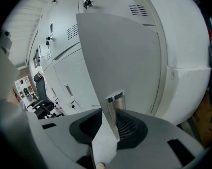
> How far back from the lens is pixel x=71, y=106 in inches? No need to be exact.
It's roughly 14 inches from the lens.
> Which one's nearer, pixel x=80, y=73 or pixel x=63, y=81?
Pixel x=80, y=73, I think.
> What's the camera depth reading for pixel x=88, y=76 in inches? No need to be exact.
Pixel x=88, y=76 sits about 10 inches away.
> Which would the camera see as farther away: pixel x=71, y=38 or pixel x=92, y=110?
I'd go with pixel x=71, y=38.
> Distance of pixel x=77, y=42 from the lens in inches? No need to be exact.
It's about 7 inches away.
